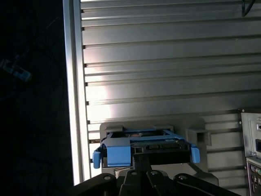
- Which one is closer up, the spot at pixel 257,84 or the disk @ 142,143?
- The disk @ 142,143.
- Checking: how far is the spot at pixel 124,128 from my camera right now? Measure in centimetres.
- 33.4cm.
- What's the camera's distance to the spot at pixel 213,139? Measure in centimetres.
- 34.0cm.
